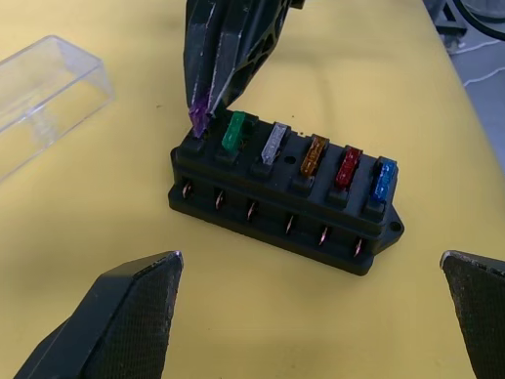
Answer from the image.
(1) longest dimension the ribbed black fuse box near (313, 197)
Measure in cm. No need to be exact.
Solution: 11 centimetres
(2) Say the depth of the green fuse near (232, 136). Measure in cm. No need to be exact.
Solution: 16 centimetres
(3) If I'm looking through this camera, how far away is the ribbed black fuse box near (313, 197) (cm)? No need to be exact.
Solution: 16 centimetres
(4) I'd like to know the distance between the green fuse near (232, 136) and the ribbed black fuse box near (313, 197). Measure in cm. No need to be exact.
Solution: 4 centimetres
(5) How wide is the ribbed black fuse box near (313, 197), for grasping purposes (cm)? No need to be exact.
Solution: 5 centimetres
